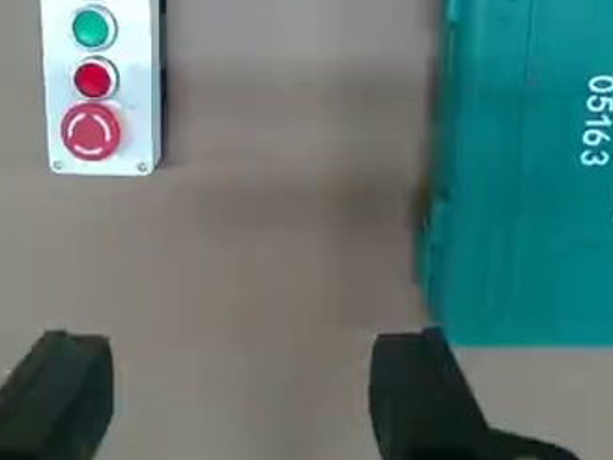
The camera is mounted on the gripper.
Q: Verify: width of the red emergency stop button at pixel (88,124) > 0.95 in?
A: yes
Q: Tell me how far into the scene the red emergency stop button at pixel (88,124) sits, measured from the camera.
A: ~470 mm
